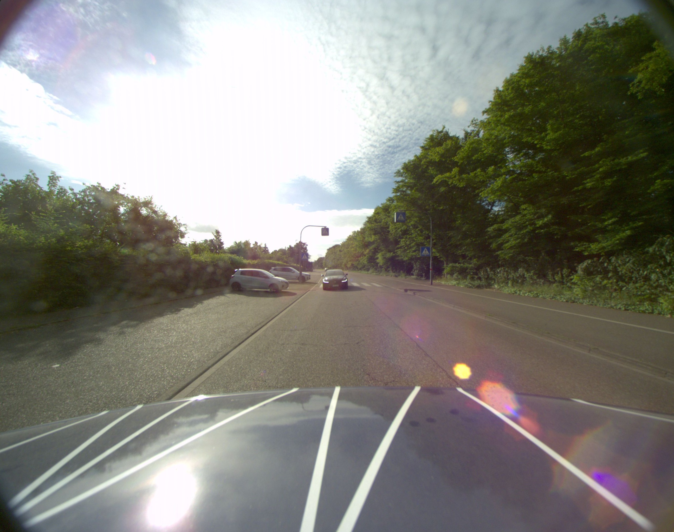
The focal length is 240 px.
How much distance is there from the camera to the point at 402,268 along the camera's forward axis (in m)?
35.6

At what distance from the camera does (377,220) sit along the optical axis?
39.8 metres

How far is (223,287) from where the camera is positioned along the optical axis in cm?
1806

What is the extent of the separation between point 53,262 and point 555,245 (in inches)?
809

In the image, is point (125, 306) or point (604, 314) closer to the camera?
point (604, 314)

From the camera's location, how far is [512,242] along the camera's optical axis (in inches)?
507

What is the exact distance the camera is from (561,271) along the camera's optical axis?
36.2 feet

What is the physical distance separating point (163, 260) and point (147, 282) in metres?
2.03

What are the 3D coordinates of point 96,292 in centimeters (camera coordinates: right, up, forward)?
(-891, -86, 873)

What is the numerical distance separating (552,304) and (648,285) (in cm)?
263

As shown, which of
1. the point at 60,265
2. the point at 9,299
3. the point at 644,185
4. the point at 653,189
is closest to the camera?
the point at 9,299

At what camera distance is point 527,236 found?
510 inches

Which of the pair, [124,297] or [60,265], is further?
[124,297]

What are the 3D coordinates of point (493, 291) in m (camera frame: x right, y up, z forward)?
(9.07, -1.32, 13.86)

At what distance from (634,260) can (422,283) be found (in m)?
13.6

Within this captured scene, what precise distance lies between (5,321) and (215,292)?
8490 millimetres

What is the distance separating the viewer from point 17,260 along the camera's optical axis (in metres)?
6.61

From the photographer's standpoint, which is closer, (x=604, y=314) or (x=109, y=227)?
(x=604, y=314)

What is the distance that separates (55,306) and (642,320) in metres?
17.4

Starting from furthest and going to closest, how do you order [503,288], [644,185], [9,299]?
[503,288], [644,185], [9,299]

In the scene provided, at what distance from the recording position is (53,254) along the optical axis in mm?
7487

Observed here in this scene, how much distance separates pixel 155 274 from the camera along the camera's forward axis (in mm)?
11557

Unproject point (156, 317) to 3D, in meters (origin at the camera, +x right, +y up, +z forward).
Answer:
(-6.04, -1.64, 7.88)
